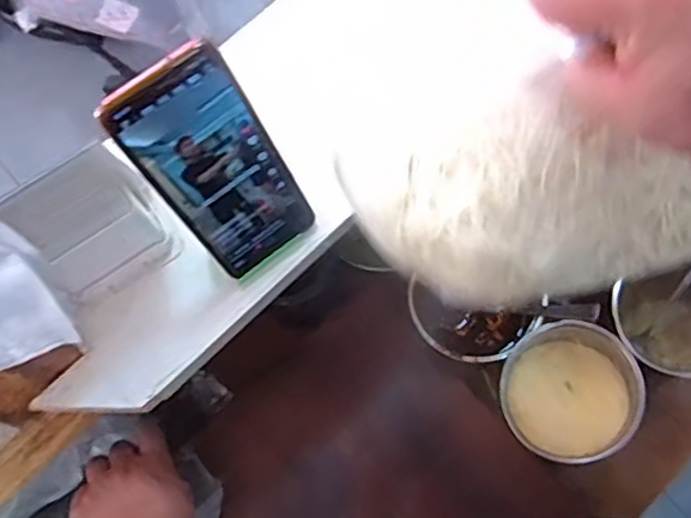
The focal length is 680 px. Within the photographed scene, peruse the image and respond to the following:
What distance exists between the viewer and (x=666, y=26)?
21.9 cm

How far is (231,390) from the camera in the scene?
2.345ft

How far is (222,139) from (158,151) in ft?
0.127

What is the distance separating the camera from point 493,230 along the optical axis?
0.301m

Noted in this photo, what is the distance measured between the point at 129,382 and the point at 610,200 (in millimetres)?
355

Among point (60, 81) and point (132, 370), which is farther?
point (60, 81)

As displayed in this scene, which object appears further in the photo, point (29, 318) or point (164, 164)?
point (164, 164)

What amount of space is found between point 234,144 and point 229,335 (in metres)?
0.146

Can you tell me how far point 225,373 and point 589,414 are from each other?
373 mm

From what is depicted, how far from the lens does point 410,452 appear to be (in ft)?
2.121

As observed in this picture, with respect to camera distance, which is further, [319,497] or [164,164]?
[319,497]

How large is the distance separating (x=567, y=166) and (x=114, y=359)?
358 mm

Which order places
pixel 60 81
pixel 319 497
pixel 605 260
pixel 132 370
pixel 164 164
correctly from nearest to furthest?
pixel 605 260
pixel 164 164
pixel 132 370
pixel 319 497
pixel 60 81

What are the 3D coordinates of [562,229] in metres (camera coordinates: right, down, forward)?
(0.100, -0.014, 0.306)

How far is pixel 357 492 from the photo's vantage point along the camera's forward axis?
644mm

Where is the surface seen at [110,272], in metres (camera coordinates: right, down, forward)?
(-0.165, 0.012, 0.517)

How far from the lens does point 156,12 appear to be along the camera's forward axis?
132.0 cm

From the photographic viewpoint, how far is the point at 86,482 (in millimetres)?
597

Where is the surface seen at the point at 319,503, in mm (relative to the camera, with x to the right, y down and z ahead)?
(-24, 235, 645)

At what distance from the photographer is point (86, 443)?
0.628 m

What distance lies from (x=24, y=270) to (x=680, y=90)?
0.900ft

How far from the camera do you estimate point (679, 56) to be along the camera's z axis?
0.728 feet

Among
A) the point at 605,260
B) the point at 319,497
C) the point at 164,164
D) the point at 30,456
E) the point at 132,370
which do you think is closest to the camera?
the point at 605,260
